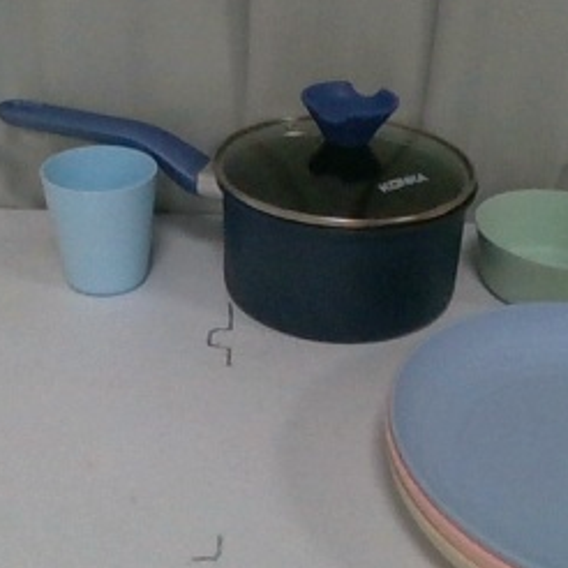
Quick one: is the pale blue cup at x=98, y=188 under 3cm wide? Reply YES or NO.
Answer: NO
Give me the range from the camera to the pale blue cup at x=98, y=188. Use cm.
Answer: 63.3cm
How long do you think the pale blue cup at x=98, y=188 is in cm?
Answer: 10.2cm
